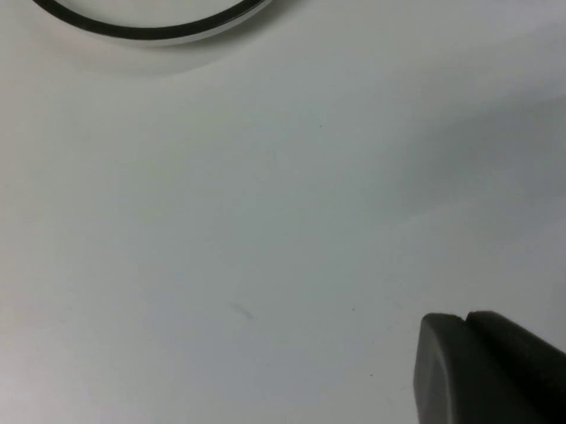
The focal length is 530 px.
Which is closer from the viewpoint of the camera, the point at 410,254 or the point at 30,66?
the point at 410,254

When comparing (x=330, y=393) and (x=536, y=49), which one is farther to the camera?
(x=536, y=49)

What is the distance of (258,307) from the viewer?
0.875 ft

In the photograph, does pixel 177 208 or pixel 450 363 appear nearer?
pixel 450 363

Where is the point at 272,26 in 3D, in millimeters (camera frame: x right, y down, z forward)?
(-6, -109, 314)

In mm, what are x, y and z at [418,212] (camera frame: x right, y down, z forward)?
(71, 1, 284)

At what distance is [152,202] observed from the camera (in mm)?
281

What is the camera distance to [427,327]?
0.113 meters

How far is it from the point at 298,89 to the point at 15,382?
212 millimetres

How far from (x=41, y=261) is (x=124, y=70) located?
117 mm

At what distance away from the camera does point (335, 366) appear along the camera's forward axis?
0.853 ft

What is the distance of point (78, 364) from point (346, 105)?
0.196 metres

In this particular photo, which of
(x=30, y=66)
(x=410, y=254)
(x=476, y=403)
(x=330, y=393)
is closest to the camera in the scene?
(x=476, y=403)

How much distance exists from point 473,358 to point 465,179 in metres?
0.207

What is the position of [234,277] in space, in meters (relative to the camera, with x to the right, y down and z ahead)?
(-0.025, 0.034, 0.271)

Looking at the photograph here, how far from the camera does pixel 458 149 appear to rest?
295 mm

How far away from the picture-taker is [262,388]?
0.256m

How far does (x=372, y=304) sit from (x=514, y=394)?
18.1 cm

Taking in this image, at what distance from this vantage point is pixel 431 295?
27.2cm

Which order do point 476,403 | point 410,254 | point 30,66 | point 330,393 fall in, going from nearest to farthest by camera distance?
point 476,403 → point 330,393 → point 410,254 → point 30,66

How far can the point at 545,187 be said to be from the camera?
0.952 feet

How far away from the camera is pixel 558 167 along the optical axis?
29.4 cm

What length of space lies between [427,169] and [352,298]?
0.081 meters
